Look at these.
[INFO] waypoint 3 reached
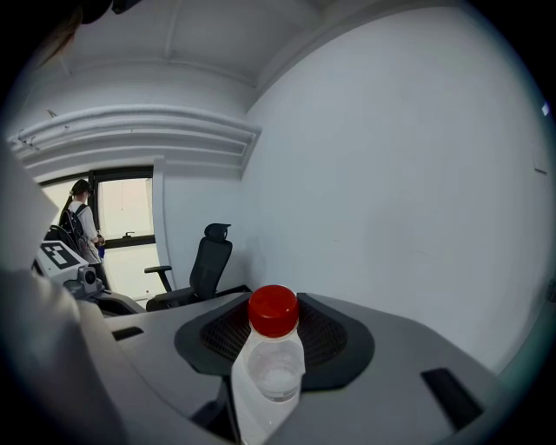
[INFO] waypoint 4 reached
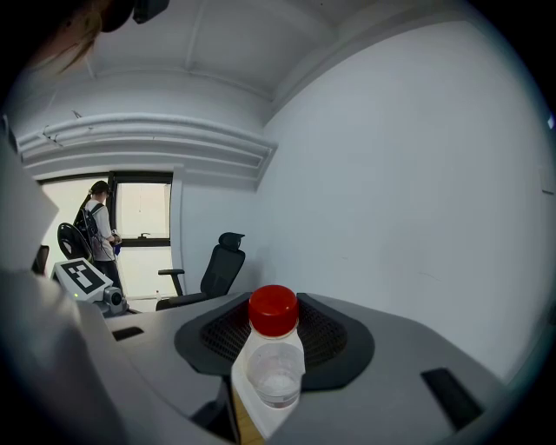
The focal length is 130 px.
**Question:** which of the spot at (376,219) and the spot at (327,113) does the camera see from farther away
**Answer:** spot at (327,113)

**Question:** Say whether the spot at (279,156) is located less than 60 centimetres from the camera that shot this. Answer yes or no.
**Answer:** no

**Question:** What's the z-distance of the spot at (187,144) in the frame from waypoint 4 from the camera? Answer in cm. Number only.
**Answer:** 112.5

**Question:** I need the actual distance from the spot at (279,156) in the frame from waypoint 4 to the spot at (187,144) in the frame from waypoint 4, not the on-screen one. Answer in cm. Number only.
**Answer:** 101.3

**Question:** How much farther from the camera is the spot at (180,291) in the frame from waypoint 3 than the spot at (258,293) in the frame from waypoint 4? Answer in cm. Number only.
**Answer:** 54.9

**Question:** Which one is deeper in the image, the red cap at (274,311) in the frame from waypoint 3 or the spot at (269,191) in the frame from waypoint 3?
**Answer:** spot at (269,191) in the frame from waypoint 3

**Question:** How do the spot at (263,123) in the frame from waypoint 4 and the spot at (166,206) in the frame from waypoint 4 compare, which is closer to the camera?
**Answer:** spot at (166,206) in the frame from waypoint 4

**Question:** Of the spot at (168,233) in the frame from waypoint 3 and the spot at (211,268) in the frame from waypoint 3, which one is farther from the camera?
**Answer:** spot at (168,233) in the frame from waypoint 3

